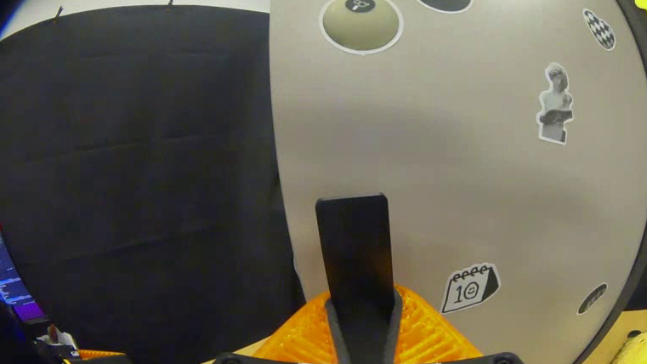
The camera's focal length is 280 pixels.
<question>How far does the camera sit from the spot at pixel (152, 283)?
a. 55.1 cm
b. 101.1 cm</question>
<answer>a.</answer>
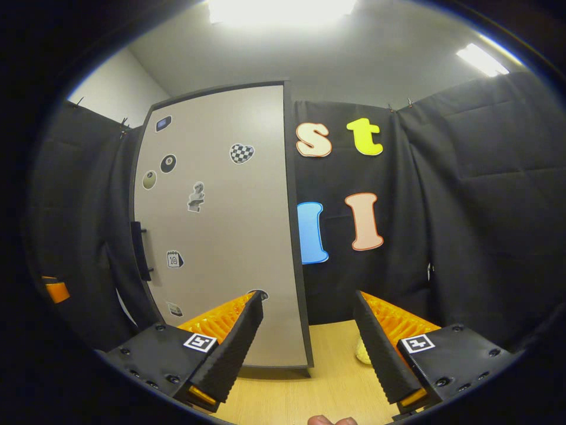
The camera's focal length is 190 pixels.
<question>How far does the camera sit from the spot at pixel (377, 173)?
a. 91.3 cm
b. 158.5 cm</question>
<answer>a.</answer>
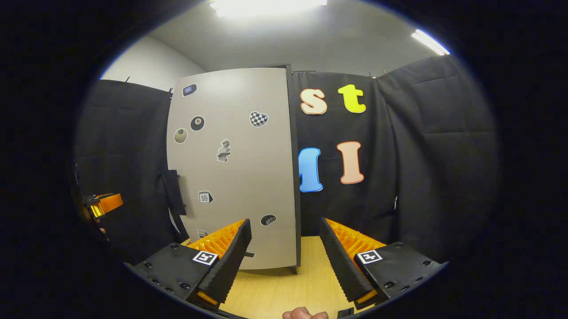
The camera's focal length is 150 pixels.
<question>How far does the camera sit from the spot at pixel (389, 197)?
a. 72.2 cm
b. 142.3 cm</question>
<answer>a.</answer>
